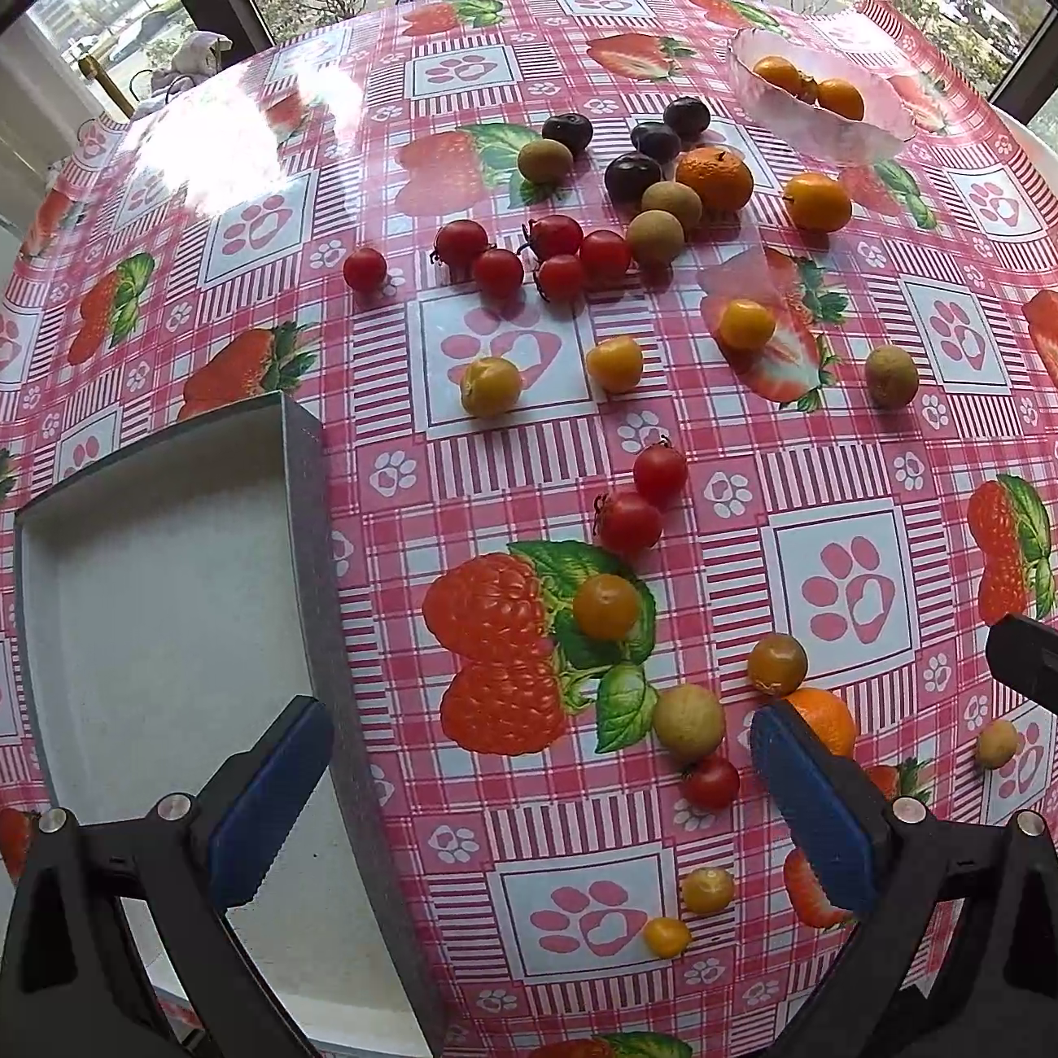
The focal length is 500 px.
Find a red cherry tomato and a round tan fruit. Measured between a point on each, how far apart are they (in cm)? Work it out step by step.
Red cherry tomato: pixel (657, 468), depth ≈ 17.0 cm
Round tan fruit: pixel (685, 718), depth ≈ 15.7 cm
Gap across the image ≈ 8.5 cm
Depth gap = 17.0 - 15.7 = 1.3 cm
Distance = √(gap across the image² + depth gap²) = √(8.5² + 1.3²) = 8.6 cm
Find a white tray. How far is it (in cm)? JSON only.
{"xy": [174, 618], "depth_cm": 18.6}
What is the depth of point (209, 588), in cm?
18.6
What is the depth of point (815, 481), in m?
0.18
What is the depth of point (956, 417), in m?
0.18
